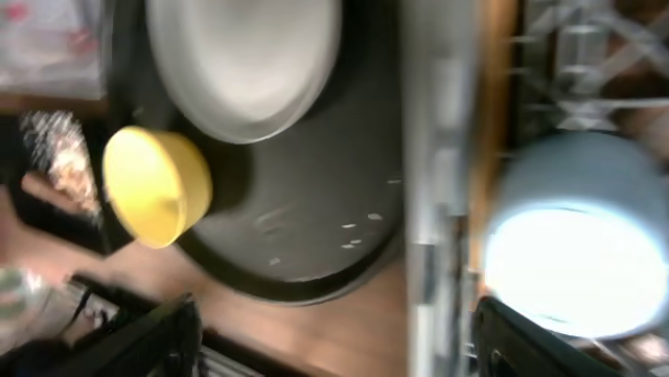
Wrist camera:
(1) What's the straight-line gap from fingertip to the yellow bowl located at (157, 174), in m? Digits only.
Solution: 0.337
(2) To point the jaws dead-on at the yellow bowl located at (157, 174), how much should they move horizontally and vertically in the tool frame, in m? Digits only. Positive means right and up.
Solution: [-0.192, -0.069]
